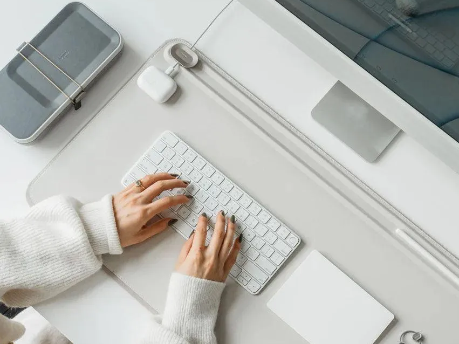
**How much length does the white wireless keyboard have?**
Approx. 28 cm

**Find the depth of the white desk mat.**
Approx. 127 cm

